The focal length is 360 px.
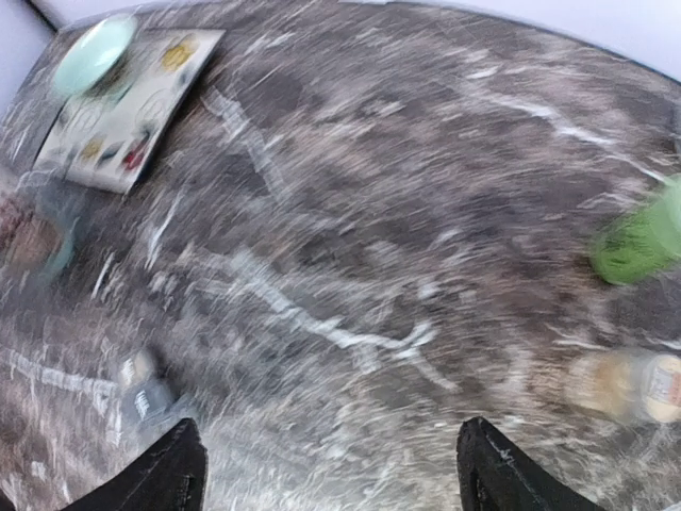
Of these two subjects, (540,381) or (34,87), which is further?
(34,87)

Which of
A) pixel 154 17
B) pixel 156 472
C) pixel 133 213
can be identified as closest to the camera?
pixel 156 472

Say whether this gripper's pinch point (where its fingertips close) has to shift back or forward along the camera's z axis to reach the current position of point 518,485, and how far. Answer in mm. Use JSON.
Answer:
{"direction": "back", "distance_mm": 27}

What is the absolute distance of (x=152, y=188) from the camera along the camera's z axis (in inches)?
12.62

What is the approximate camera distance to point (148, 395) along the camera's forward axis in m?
0.244

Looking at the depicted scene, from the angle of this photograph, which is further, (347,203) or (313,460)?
(347,203)

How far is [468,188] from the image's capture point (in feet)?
0.912

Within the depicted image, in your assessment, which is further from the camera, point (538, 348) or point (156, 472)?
point (538, 348)

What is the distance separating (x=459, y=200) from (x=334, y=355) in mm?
154

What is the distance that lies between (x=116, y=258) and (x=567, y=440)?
1.376 feet

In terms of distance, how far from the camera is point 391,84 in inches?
12.42

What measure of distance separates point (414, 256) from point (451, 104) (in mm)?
149

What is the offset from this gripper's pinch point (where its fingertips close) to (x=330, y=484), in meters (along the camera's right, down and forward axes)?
(0.000, 0.115, 0.138)

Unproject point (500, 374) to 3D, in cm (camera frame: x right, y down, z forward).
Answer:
(12.4, 8.6, 23.7)

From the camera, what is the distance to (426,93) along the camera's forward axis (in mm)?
308

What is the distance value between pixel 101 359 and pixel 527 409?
36.0 centimetres

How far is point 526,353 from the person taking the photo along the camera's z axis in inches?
9.36

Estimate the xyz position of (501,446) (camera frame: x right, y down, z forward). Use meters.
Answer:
(0.045, 0.050, 0.080)

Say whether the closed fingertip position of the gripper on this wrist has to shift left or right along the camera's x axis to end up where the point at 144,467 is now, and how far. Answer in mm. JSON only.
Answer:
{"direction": "left", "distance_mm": 46}

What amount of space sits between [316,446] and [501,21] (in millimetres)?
463

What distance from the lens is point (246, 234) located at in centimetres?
29.3

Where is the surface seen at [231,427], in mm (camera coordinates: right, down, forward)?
(-76, 131, 252)

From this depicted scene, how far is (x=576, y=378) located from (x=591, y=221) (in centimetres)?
13.1

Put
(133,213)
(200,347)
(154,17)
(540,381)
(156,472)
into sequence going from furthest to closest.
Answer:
(154,17)
(133,213)
(200,347)
(540,381)
(156,472)

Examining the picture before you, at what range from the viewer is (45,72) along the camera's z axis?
17.05 inches

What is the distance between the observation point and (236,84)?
0.341 m

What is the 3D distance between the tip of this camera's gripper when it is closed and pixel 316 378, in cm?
16.6
